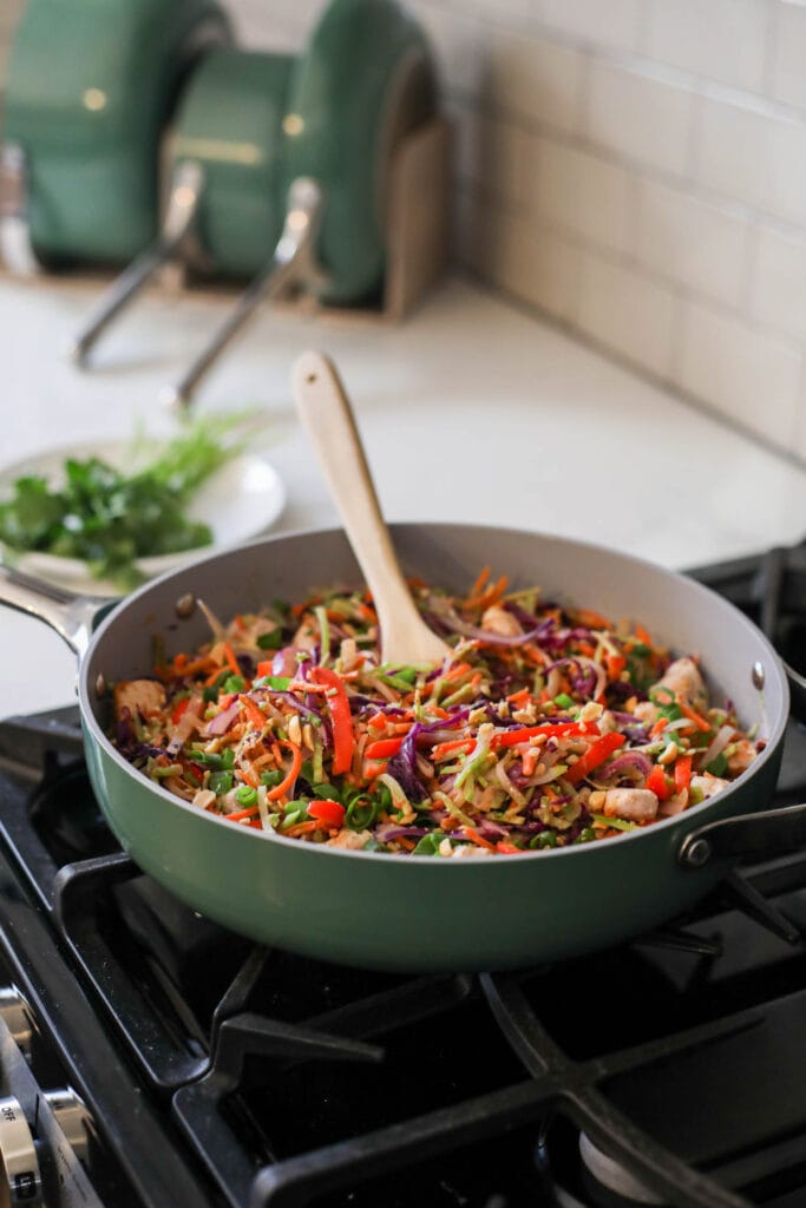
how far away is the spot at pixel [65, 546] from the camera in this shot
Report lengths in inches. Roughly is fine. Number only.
46
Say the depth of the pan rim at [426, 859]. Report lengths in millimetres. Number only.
779
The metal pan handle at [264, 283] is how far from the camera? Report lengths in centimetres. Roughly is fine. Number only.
147
